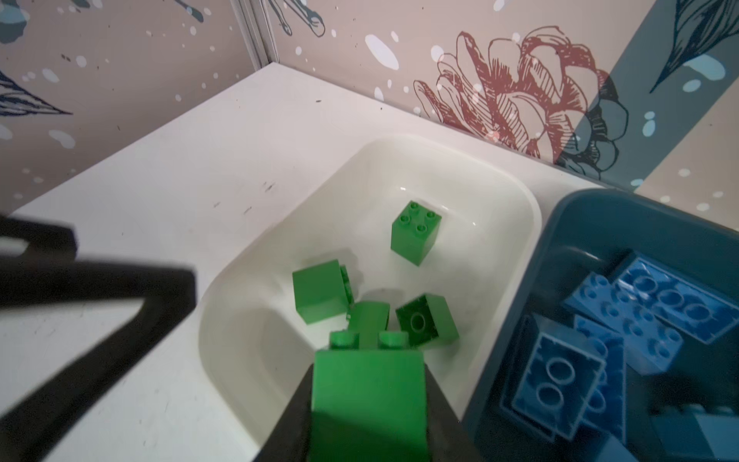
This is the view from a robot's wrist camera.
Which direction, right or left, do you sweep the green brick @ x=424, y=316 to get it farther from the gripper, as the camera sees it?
Right.
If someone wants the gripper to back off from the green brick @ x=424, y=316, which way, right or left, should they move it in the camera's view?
Left.
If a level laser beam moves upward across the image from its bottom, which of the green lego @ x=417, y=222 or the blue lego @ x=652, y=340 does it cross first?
The blue lego.
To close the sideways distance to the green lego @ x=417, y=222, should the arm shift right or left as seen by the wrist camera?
Right.
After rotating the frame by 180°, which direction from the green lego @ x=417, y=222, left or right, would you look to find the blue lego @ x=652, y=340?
Left.
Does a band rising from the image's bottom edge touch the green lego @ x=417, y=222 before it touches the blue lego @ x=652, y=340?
No.
